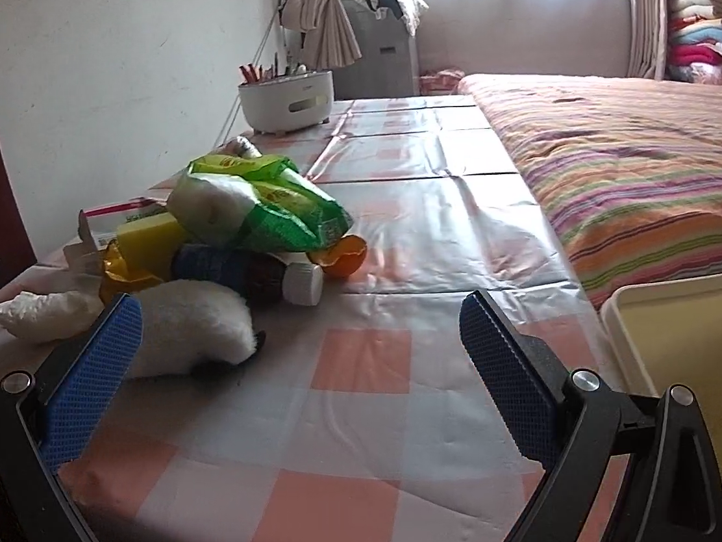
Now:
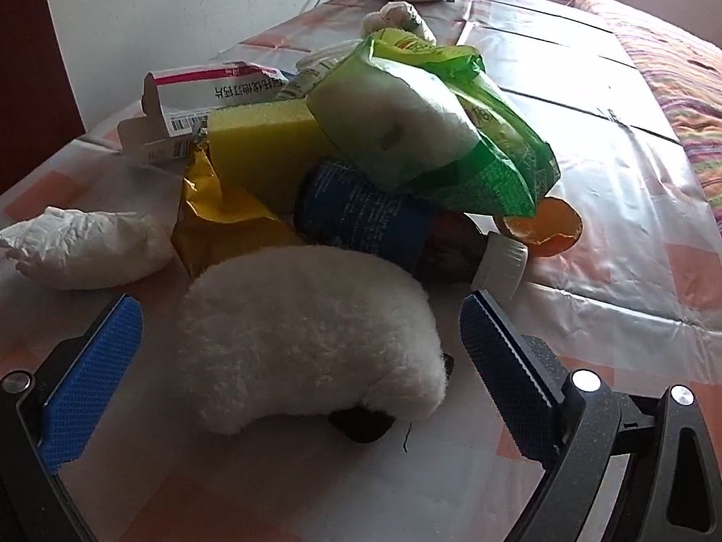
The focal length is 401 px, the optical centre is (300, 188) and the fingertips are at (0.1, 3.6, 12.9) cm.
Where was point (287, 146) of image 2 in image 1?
[162, 237]
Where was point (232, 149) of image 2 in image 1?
[131, 243]
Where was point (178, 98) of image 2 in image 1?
[102, 225]
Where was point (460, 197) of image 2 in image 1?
[257, 241]
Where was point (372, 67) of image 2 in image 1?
[192, 178]
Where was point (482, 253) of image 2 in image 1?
[284, 275]
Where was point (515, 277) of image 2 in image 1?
[307, 285]
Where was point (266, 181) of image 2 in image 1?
[153, 259]
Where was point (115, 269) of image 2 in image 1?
[68, 323]
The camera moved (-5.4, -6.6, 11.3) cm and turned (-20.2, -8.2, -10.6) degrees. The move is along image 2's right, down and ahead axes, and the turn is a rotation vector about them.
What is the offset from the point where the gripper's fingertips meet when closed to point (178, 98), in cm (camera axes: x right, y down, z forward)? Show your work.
Match in image 1: (102, 225)
Lens distortion: too large to triangulate
Depth by eye ~ 26.8 cm
Right of the camera ~ -8.5 cm
Down from the camera ~ -6.3 cm
From the fingertips = (right, down, depth) - fingertips = (-8.5, -6.3, 26.8) - (0.1, 3.6, 12.9) = (-8.6, -9.9, 13.9) cm
Is that point where the fingertips would close? no
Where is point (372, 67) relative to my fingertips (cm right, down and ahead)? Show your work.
Match in image 1: (192, 178)
Lens distortion: too large to triangulate
Depth by eye ~ 15.1 cm
Right of the camera ~ 2.9 cm
Down from the camera ~ -4.8 cm
From the fingertips = (right, down, depth) - fingertips = (2.9, -4.8, 15.1) - (0.1, 3.6, 12.9) = (2.8, -8.4, 2.2) cm
Is that point where the fingertips would close? no
